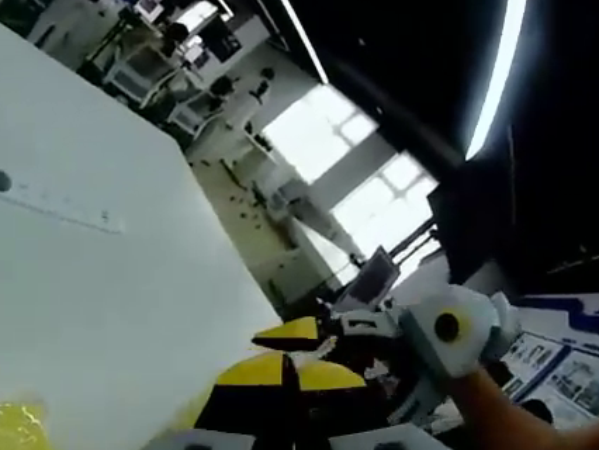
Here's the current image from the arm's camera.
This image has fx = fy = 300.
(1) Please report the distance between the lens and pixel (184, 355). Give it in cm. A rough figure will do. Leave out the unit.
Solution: 41
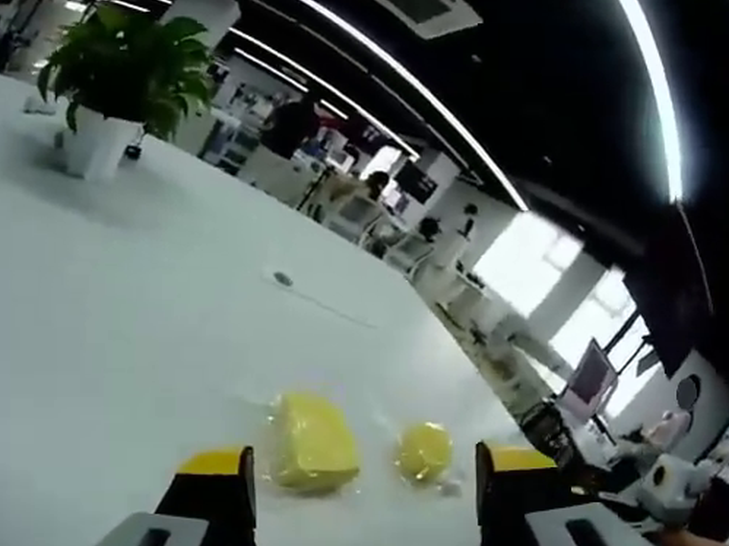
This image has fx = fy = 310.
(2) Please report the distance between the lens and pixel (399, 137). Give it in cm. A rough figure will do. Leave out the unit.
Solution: 660
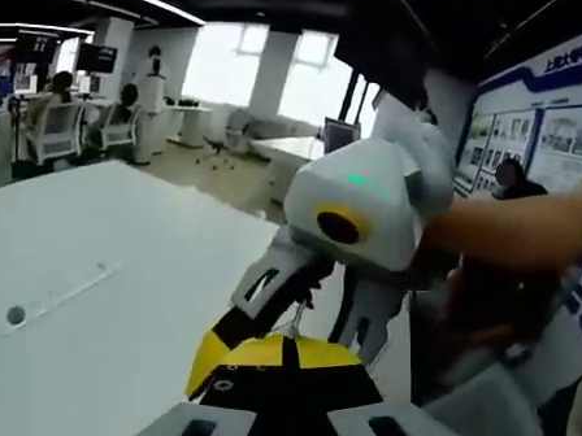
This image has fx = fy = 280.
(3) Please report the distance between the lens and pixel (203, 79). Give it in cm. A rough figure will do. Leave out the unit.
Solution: 480
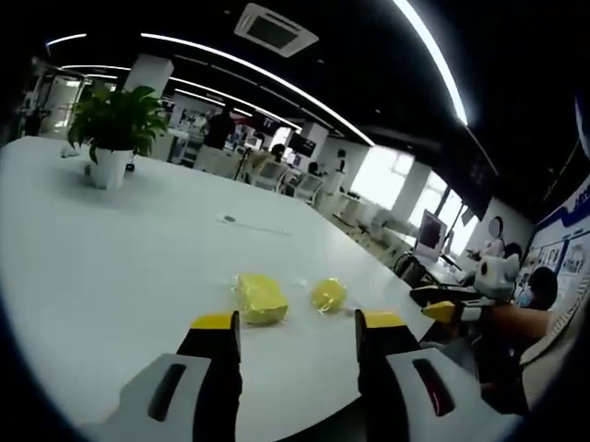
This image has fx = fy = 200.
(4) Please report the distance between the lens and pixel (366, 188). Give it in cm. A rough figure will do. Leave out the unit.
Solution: 552
